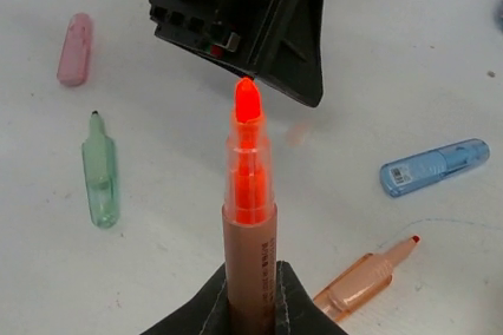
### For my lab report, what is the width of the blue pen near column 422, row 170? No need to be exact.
24 millimetres.

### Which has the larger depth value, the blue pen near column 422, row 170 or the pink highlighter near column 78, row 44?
The pink highlighter.

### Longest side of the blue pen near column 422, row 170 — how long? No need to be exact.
87 millimetres.

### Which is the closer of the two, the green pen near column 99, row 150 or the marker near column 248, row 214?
The marker.

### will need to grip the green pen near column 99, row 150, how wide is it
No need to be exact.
26 millimetres.

